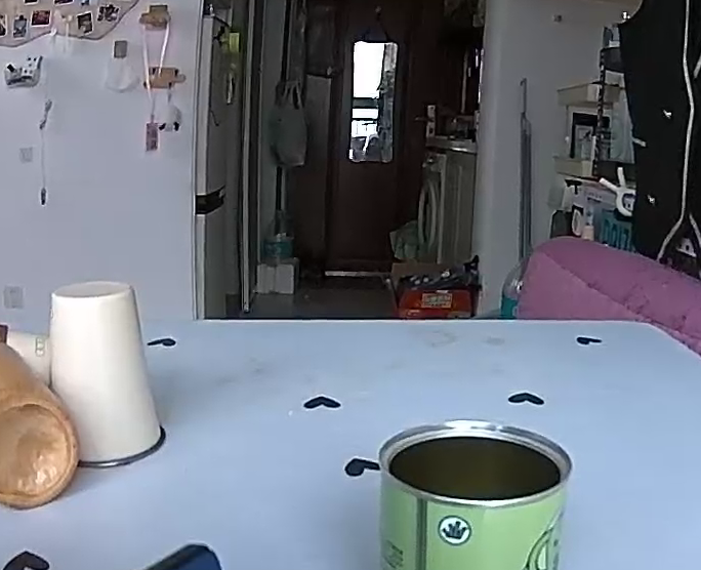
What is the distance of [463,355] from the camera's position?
0.689m

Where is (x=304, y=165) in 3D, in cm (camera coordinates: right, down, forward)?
(-28.4, -71.9, 457.1)

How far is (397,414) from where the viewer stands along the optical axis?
543 mm

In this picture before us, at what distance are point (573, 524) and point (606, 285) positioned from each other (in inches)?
27.85

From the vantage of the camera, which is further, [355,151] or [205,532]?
[355,151]

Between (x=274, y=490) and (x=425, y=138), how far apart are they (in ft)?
14.179

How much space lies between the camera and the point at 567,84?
2.476 metres

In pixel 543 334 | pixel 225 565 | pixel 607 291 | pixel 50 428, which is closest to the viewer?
pixel 225 565

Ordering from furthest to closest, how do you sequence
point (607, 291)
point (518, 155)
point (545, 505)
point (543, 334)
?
point (518, 155), point (607, 291), point (543, 334), point (545, 505)

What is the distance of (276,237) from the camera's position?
4.269 meters

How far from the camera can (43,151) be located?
2.624 m

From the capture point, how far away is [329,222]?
15.270ft

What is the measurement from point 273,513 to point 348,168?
4.304 metres

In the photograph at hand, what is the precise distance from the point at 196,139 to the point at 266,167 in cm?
164.5

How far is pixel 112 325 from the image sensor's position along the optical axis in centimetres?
45.4

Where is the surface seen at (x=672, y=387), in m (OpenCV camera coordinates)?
(0.271, 0.084, 0.600)

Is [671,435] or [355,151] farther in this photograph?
[355,151]

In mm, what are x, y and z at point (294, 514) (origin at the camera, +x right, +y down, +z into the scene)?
(-32, 123, 400)

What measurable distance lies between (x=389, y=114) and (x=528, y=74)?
84.69 inches

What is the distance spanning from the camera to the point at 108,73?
101.44 inches

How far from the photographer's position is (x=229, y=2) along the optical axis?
2970 millimetres

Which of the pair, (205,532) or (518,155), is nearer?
(205,532)

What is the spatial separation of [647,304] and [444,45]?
3898 millimetres
